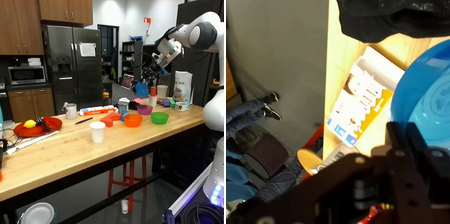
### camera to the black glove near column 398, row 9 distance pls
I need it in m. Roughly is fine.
0.3 m

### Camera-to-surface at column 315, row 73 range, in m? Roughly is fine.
2.5 m

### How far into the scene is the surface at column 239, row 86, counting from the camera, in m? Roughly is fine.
3.7 m

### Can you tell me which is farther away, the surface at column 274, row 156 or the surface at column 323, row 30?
The surface at column 274, row 156

